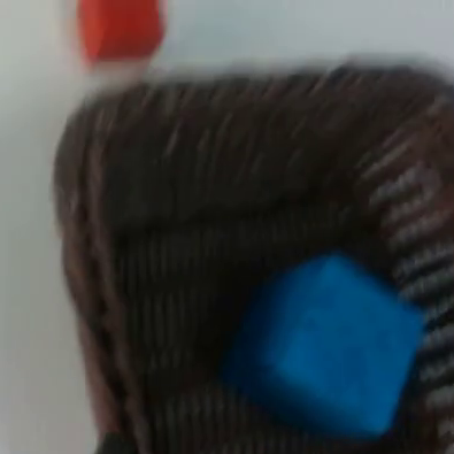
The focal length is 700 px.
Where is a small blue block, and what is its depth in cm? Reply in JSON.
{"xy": [326, 341], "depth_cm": 26.5}
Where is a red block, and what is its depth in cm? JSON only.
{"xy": [120, 29], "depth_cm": 30.1}
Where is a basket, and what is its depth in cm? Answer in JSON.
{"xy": [197, 189], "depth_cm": 30.9}
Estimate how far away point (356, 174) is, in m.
0.334
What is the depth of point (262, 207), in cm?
32.9
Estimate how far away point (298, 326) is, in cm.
26.2
